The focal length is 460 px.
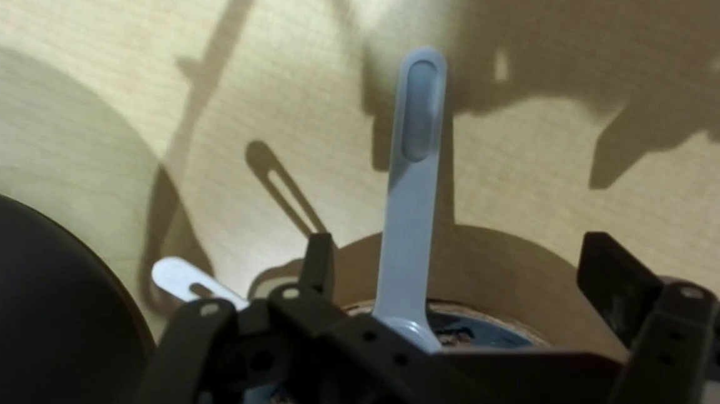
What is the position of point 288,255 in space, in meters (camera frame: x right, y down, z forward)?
(-0.034, 0.025, 0.219)

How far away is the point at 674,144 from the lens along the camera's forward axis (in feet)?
0.607

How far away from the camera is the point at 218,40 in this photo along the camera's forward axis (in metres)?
0.196

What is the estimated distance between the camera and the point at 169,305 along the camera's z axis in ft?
0.760

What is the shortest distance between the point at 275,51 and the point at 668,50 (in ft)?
0.517

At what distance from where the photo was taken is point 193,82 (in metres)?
0.202

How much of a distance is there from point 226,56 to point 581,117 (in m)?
0.151

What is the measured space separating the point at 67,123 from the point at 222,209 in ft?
0.262

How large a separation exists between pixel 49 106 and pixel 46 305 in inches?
3.51

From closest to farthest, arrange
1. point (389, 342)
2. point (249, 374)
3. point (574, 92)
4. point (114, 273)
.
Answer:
point (389, 342) < point (249, 374) < point (574, 92) < point (114, 273)

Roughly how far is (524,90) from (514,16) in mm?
29

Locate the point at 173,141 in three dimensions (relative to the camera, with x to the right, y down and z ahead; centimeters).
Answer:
(-8.4, -2.7, 21.0)

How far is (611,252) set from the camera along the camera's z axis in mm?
139

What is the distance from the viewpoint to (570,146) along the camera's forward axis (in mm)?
190

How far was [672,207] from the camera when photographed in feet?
0.630

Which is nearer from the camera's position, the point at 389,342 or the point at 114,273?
the point at 389,342

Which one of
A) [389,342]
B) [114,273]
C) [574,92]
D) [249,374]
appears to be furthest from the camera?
[114,273]

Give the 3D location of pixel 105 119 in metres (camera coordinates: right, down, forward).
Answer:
(-0.115, -0.037, 0.211)

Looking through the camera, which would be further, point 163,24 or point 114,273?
point 114,273

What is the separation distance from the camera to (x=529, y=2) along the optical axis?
17.8 centimetres

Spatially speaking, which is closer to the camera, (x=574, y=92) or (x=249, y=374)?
(x=249, y=374)

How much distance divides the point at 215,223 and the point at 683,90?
0.685 ft

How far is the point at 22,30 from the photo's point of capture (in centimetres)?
20.5
